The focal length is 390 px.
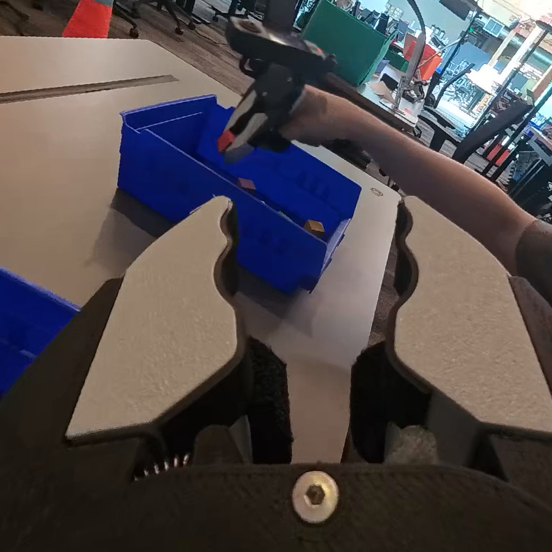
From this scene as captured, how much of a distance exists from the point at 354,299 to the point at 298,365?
0.163m

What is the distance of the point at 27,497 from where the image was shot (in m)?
0.062

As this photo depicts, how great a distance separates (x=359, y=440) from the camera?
359mm

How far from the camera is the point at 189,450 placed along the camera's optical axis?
74 millimetres

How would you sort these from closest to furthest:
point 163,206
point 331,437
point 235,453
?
point 235,453 → point 331,437 → point 163,206

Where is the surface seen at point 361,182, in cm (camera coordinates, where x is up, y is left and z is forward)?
(22.8, -20.8, 88.3)

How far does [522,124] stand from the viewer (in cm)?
330.6

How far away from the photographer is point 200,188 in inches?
18.04

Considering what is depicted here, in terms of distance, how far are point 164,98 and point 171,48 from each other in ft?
9.723

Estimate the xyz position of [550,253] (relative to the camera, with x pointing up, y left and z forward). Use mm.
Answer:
(29, -327, 426)

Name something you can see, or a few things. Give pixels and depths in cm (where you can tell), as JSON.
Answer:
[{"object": "tan cube", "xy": [314, 227]}, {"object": "grey desk", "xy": [20, 182], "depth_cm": 45.6}]

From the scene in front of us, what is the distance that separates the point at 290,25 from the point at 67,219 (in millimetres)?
2482

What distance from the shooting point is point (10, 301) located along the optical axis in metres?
0.262

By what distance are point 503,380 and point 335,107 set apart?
45.4 cm

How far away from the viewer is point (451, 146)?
391.8cm

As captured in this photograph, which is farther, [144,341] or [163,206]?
[163,206]

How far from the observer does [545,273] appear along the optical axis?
42.8 centimetres
